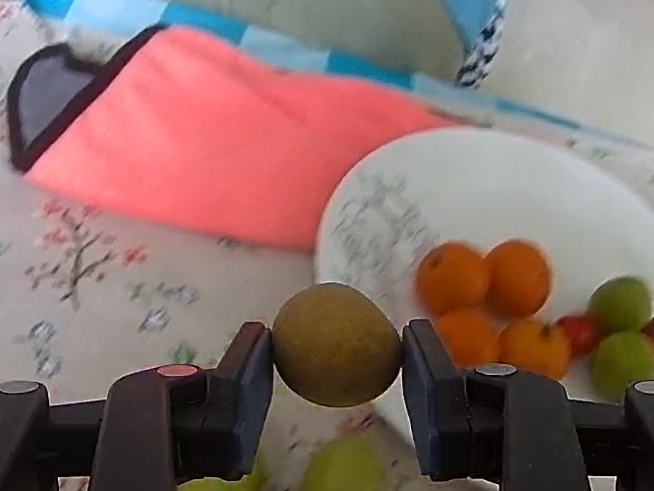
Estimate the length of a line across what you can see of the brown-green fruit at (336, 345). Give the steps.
Physical span ≈ 2.4 cm
Edge pixels: (293, 389), (376, 306)
Span in pixels = √((376 − 293)² + (389 − 306)²) = 117 px
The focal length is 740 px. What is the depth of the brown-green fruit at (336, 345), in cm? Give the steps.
Distance = focal length × physical span / span in pixels = 740 × 2.4 / 117 = 15.2 cm
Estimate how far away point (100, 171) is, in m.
0.31
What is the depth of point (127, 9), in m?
0.45
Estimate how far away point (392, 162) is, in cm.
35.5
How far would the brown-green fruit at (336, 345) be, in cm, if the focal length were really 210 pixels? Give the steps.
Distance = focal length × physical span / span in pixels = 210 × 2.4 / 117 = 4.3 cm
